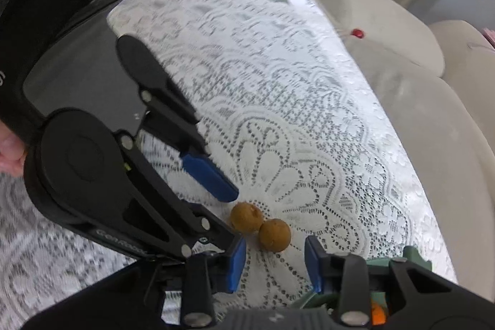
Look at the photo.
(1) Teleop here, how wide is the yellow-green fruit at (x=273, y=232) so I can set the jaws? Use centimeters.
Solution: 2.5 cm
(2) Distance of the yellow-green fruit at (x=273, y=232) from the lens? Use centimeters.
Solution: 20.1 cm
